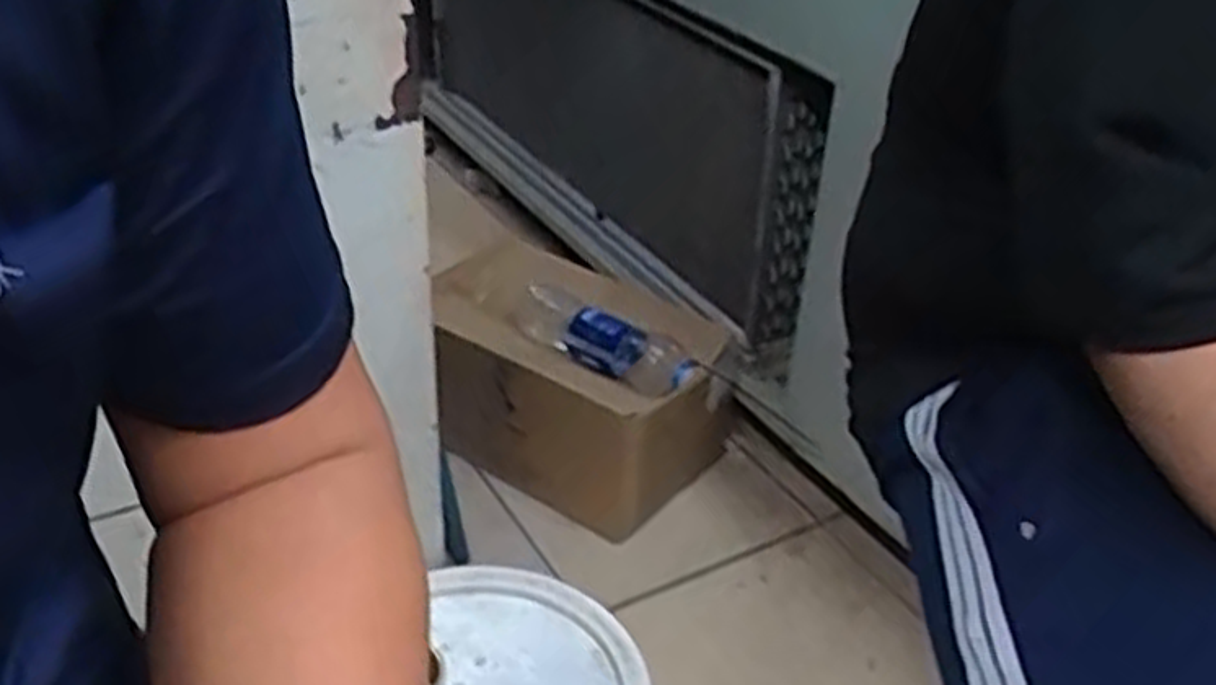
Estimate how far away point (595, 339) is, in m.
1.64
